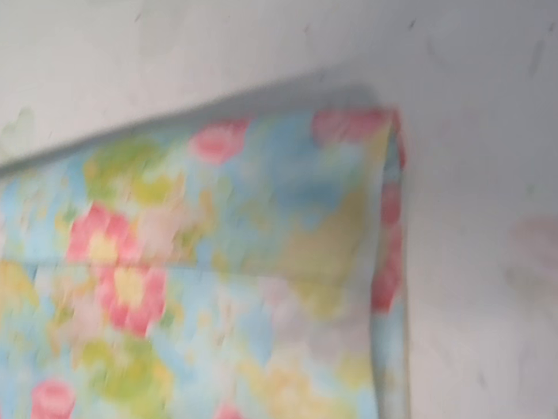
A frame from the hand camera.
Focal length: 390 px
camera-to-surface at x=302, y=13 distance (millimeters): 194
the surface at x=511, y=307–the surface at x=424, y=310 distance (millimeters): 28
3D dist the surface at x=260, y=126 to the surface at x=176, y=246 (millimeters): 65
depth of the surface at x=205, y=130 (millimeters): 173
far object the surface at x=2, y=62 vs the surface at x=176, y=246: surface at x=2, y=62
distance from camera to the surface at x=511, y=307 (millimeters): 158
